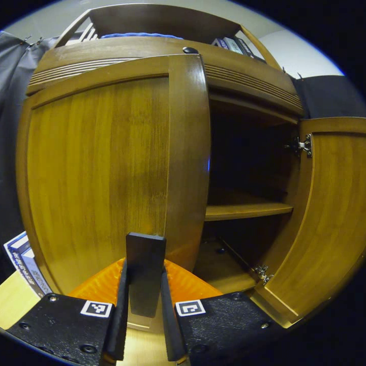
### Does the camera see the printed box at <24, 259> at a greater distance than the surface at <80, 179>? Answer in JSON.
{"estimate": true}

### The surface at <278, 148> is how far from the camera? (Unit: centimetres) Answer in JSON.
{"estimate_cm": 34.6}

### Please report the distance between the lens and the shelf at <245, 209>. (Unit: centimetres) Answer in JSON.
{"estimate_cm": 29.2}

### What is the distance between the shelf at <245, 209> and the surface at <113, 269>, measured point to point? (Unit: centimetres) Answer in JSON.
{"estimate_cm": 25.8}

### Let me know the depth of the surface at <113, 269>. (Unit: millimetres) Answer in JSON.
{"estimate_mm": 102}

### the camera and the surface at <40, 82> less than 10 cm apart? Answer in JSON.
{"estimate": false}

